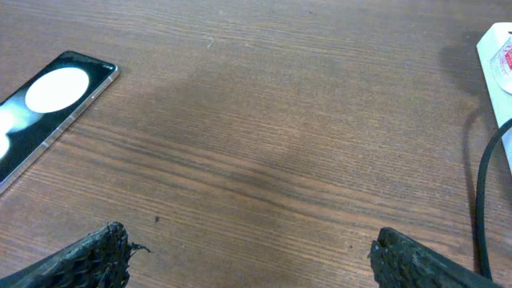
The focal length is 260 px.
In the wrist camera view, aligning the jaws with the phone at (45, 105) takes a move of 19.4 cm left and 0.4 cm up.
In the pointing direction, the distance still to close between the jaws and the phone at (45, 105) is 15.7 cm.
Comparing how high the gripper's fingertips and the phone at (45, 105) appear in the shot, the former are lower.
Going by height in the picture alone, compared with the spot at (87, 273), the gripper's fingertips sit higher.
